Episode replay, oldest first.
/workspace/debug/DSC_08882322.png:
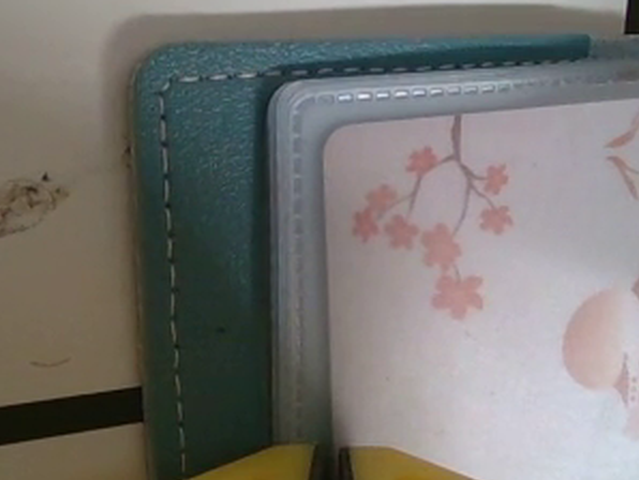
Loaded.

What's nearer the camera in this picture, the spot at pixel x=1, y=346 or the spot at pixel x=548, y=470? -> The spot at pixel x=1, y=346
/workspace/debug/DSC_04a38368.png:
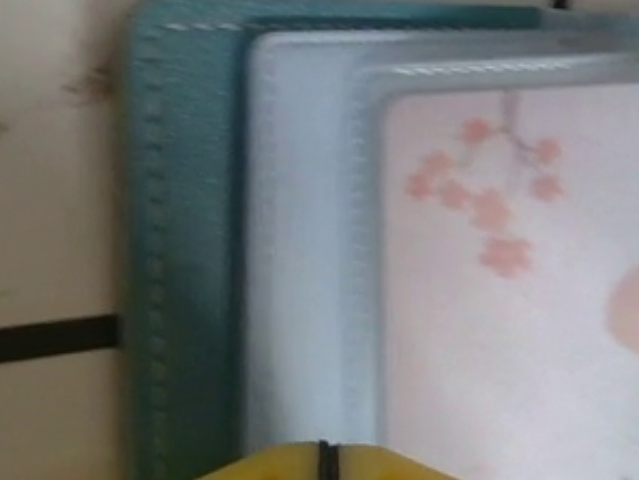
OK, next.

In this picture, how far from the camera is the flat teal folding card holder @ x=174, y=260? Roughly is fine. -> 9 cm
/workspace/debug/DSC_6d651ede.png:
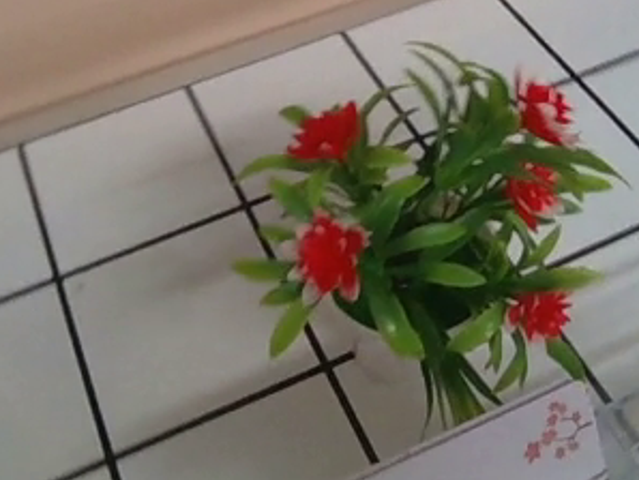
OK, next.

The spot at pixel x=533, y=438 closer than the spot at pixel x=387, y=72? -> Yes
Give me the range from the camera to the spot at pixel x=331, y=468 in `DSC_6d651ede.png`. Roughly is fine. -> 35 cm
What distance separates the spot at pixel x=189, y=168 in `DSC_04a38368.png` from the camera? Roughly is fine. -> 9 cm
